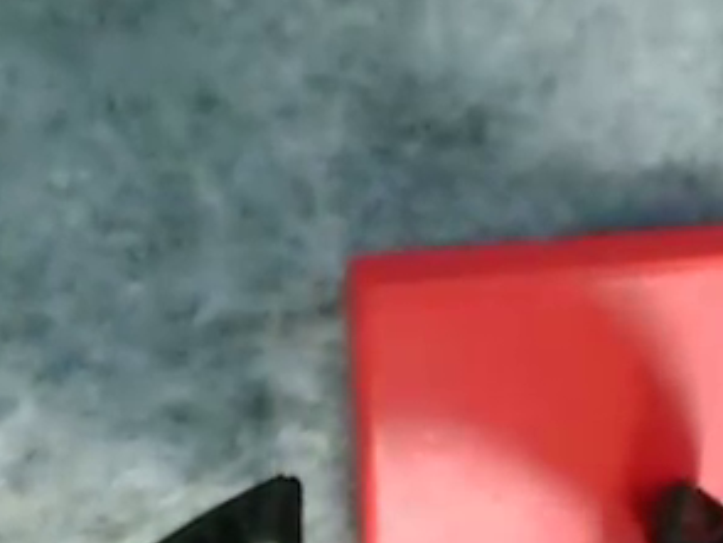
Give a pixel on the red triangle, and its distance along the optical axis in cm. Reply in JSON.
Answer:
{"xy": [569, 367], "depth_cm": 11.1}

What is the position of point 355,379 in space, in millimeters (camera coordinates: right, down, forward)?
(-1, 11, 113)

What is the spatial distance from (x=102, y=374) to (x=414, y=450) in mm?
35

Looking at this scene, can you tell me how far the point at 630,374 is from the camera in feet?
0.367

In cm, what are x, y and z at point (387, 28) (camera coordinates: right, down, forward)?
(0.3, -2.4, 10.8)

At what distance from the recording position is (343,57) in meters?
0.109

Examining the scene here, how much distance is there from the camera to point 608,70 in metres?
0.109

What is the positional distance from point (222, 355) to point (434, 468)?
0.026 metres

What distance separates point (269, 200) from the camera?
0.372ft

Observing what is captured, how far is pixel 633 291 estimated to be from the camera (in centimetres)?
10.8

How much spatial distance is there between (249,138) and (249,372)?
2.5 cm

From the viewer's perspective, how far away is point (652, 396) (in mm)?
113

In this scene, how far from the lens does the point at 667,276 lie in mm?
107

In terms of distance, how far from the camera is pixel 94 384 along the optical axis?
0.120 meters

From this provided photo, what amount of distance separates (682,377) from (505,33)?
0.039 meters
